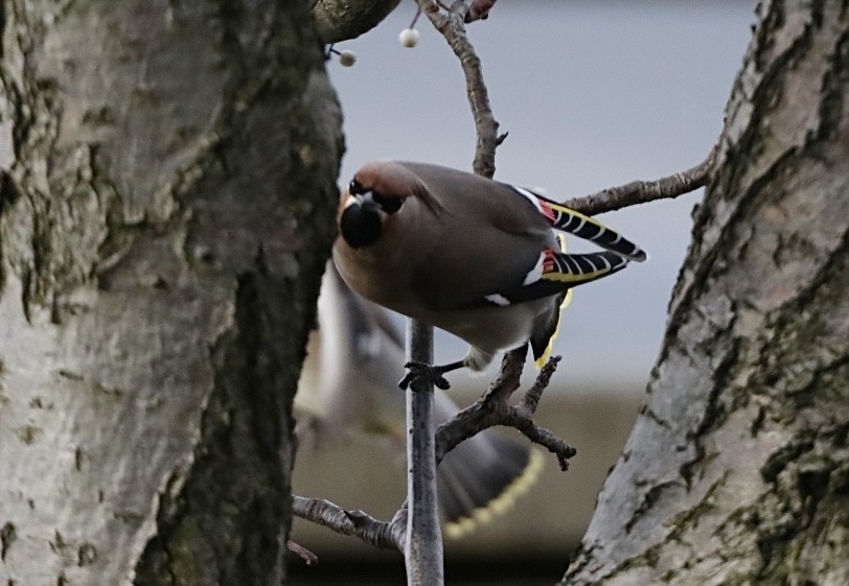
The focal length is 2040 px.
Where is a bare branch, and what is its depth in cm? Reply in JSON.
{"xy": [645, 190], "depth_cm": 88.0}
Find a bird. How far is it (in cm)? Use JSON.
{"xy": [467, 258], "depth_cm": 101.5}
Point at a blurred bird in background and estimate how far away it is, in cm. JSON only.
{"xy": [381, 408], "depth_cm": 116.3}
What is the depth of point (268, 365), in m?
0.587
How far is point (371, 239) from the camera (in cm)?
96.5
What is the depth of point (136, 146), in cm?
57.7
